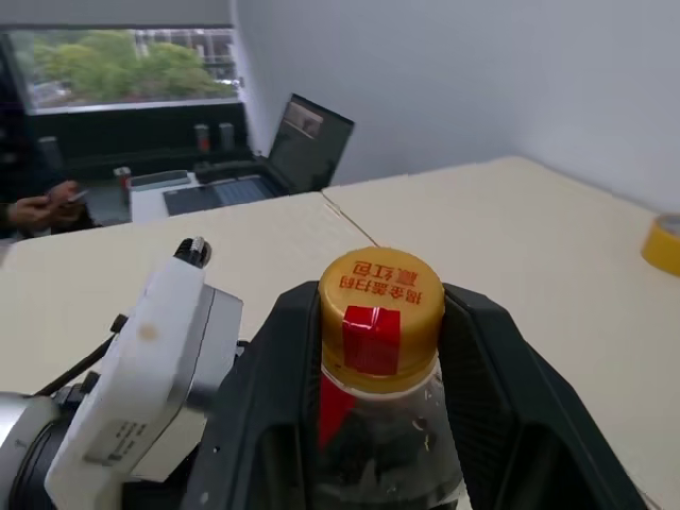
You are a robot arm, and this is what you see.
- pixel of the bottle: column 383, row 446
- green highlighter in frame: N
